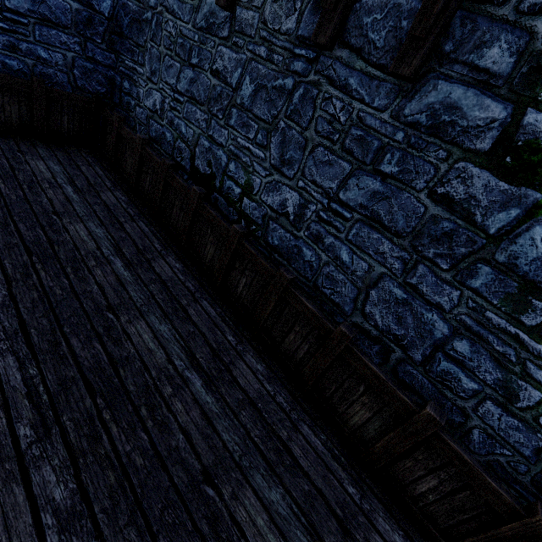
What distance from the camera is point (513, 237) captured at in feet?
6.94

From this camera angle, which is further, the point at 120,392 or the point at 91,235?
the point at 91,235

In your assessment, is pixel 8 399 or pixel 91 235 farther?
pixel 91 235

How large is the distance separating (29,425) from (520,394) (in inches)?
152

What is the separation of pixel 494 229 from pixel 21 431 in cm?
393

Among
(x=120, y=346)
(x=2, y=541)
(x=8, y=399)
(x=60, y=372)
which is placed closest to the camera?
(x=2, y=541)

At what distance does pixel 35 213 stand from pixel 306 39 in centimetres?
414

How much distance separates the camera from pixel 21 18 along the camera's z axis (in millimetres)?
4344

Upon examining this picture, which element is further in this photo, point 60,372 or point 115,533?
point 60,372

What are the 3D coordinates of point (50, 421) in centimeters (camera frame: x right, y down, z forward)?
(-170, 116, 209)

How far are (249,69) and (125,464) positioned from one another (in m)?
4.40

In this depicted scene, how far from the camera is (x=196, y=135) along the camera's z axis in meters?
4.37

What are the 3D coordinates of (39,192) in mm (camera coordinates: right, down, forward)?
(-3539, -1197, 4141)

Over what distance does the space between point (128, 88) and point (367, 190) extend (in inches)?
216

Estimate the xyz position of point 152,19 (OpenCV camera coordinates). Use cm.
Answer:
(-201, -428, 462)

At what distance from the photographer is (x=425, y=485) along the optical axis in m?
2.56

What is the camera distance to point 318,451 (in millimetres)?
2803

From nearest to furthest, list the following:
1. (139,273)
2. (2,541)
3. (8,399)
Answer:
(2,541), (8,399), (139,273)

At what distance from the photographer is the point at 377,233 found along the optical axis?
9.11 ft

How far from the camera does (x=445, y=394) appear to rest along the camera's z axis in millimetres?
2598

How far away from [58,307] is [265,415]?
8.02 ft

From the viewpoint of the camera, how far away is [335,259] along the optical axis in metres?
3.12

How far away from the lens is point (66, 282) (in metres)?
3.11
